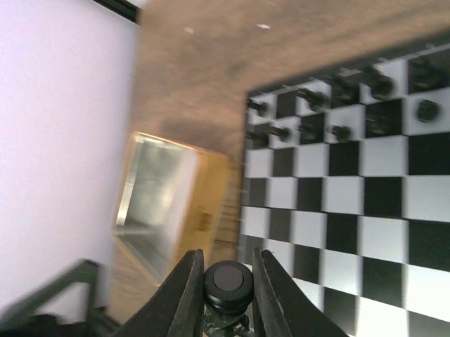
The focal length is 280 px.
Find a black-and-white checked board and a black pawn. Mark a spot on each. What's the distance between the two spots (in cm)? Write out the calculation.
Black-and-white checked board: at (352, 214), depth ≈ 23.0 cm
Black pawn: at (282, 133), depth ≈ 28.7 cm
Offset in the image plane ≈ 8.9 cm
Depth offset = 28.7 − 23.0 = 5.7 cm
Straight-line distance = √(offset in the image plane² + depth offset²) = √(8.9² + 5.7²) = 10.6 cm
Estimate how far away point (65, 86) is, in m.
0.597
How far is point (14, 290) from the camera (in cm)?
50.6
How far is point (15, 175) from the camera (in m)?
0.521
